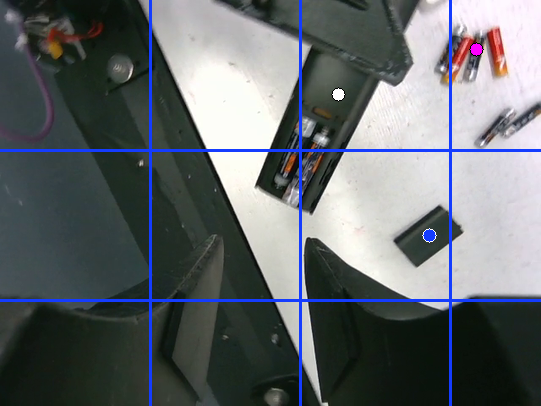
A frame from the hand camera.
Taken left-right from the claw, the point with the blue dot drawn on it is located 0.173 m to the right.
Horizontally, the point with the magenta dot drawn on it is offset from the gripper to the right.
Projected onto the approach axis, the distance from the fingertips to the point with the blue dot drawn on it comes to 0.118 m.
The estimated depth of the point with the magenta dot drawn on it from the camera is 0.305 m.
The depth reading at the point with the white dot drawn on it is 0.170 m.
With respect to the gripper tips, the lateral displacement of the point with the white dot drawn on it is 0.039 m to the right.
